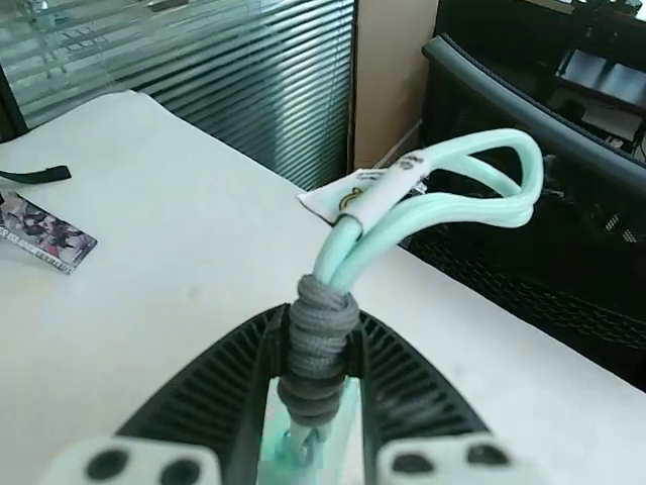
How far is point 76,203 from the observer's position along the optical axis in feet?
1.759

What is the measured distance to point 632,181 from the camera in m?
0.400

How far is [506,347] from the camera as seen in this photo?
467mm

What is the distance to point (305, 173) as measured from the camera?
125.2cm

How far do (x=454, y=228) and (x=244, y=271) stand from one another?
0.351 metres

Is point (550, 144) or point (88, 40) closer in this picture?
point (550, 144)

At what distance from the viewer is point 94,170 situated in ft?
1.888

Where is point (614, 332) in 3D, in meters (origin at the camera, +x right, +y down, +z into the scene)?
(0.383, 0.123, 0.622)

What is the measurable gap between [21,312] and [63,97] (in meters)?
0.358

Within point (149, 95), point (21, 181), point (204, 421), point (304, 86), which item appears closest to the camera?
point (204, 421)

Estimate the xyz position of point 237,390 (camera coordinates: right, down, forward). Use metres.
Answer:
(-0.020, 0.031, 0.097)

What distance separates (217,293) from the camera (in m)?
0.474

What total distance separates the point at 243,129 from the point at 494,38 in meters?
0.901

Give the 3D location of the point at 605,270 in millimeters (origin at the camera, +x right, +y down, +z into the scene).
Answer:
(333, 33, 559)

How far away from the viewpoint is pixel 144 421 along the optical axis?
0.279ft

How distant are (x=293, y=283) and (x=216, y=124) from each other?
53.7 centimetres

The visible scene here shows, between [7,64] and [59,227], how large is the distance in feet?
0.840

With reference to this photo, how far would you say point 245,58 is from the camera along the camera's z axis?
89.0 cm

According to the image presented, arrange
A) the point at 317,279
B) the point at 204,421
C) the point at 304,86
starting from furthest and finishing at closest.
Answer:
the point at 304,86, the point at 317,279, the point at 204,421

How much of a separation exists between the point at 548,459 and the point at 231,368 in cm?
39.7

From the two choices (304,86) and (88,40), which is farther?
(304,86)

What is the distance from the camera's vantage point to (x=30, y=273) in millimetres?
468

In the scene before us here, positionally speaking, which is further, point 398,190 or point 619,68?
point 619,68
